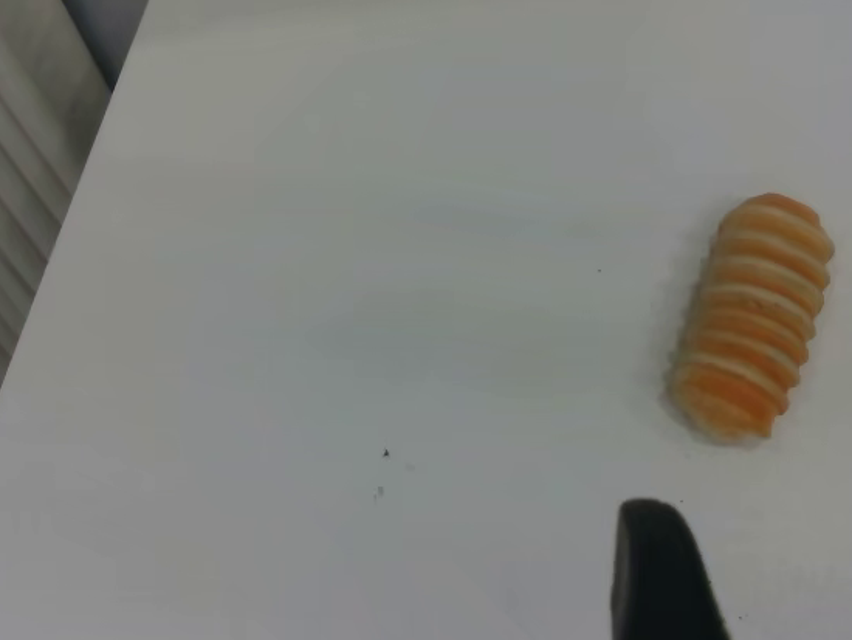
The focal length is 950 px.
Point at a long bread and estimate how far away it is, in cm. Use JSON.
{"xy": [752, 320], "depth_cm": 48.3}
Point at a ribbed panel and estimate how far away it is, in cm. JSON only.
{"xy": [13, 200], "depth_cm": 72.6}
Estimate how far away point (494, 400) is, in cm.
51.1
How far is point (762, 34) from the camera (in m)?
0.627
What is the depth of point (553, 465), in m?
0.495
